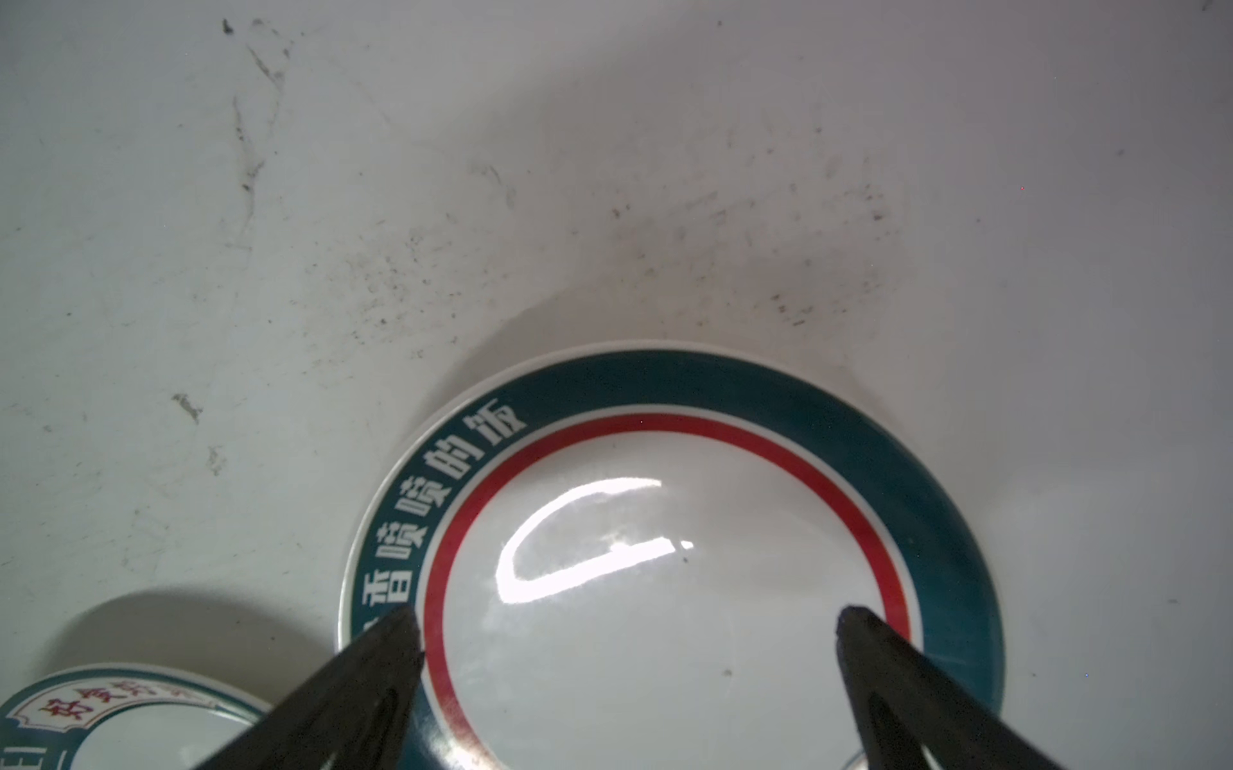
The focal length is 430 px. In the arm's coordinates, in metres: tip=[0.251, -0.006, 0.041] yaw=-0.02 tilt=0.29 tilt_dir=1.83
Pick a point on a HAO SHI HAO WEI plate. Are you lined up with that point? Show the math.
HAO SHI HAO WEI plate: at (631, 527)
Spot straight below the gripper: (633, 536)
Gap right in the image ≈ 0.000 m
Gap up in the image ≈ 0.003 m
Image right, in the arm's axes = (cos(yaw), sin(yaw)) = (cos(-0.02), sin(-0.02)) = (1.000, -0.020)
Image up, in the arm's axes = (-sin(yaw), cos(yaw)) = (0.020, 1.000)
Move = gap right × image right + gap up × image up = 0.000 × (1.000, -0.020) + 0.003 × (0.020, 1.000) = (0.000, 0.003) m
New position = tip + move = (0.251, -0.006) + (0.000, 0.003) = (0.251, -0.003) m
Length of the move = √(0.000² + 0.003²) = 0.003 m
Lined up (within 0.02 m)? 0.003 < 0.02, so yes
